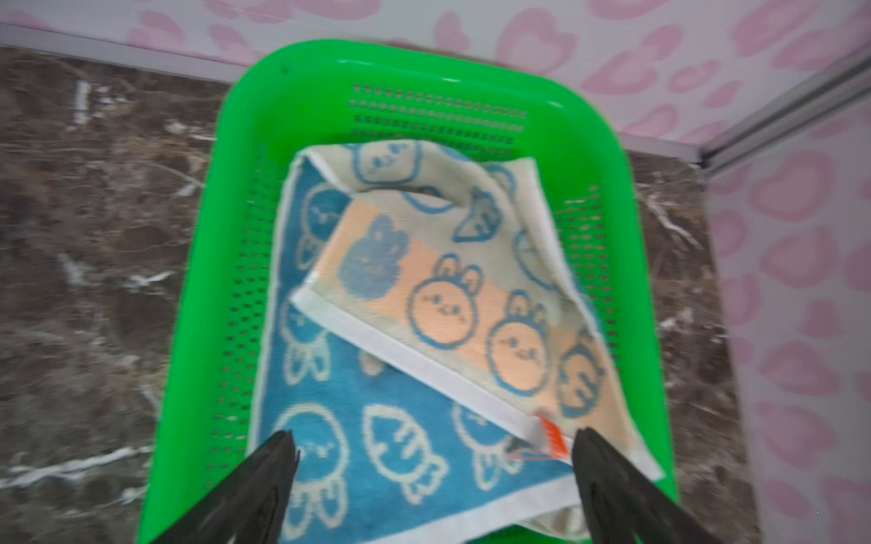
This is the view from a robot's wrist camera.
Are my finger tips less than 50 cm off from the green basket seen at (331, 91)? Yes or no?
yes
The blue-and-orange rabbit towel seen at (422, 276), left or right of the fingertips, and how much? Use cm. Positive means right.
-0.5
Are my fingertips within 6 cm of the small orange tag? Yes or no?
no
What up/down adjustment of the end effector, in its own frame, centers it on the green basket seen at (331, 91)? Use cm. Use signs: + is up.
9.7
